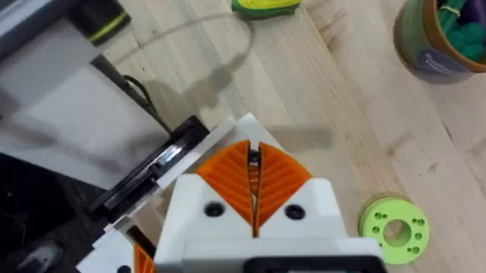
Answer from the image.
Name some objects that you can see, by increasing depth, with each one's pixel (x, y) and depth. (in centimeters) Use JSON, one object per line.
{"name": "black cylinder", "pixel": [99, 21], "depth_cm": 10.3}
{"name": "lime green plastic ring", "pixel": [412, 240], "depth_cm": 36.6}

